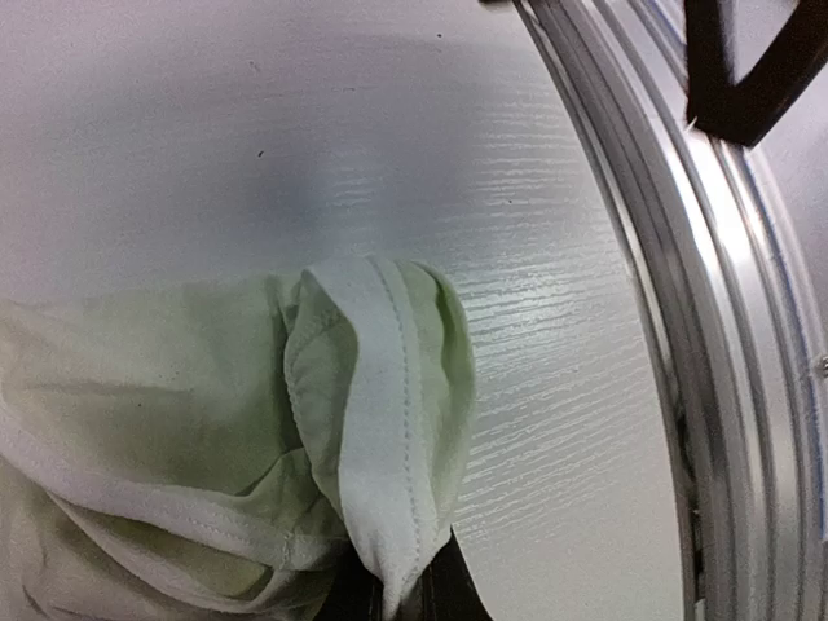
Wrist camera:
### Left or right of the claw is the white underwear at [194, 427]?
left

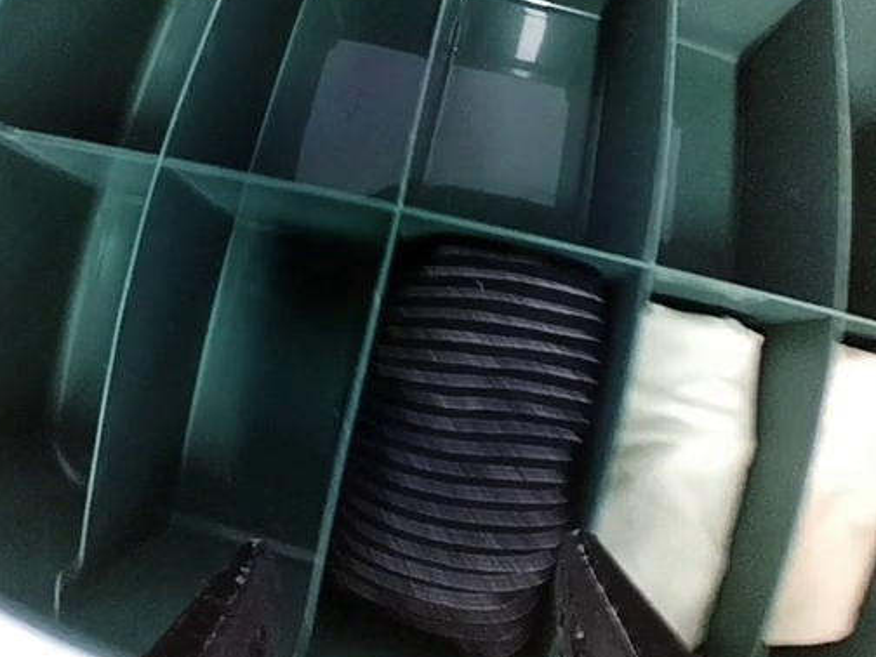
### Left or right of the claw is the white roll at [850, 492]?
right

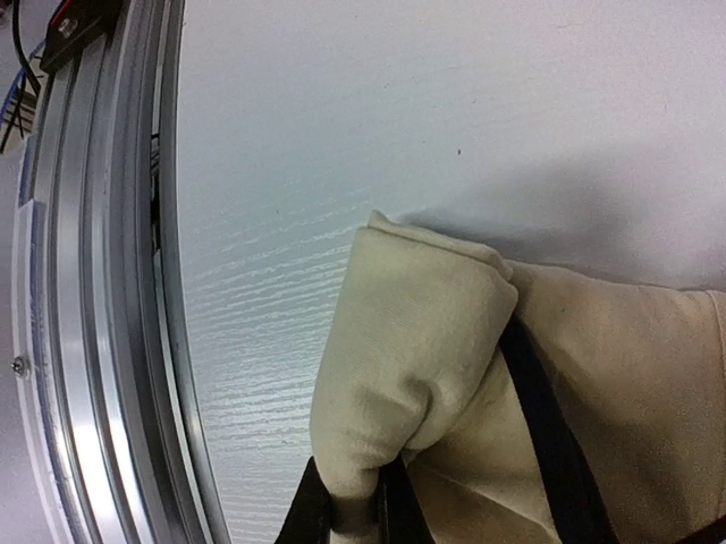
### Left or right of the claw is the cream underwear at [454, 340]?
right

